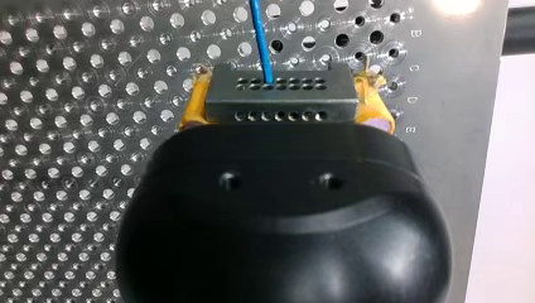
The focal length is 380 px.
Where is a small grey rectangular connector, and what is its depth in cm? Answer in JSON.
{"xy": [311, 96], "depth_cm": 11.9}
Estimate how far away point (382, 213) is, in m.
0.07
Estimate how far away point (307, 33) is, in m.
0.23
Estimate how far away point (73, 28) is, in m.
0.25
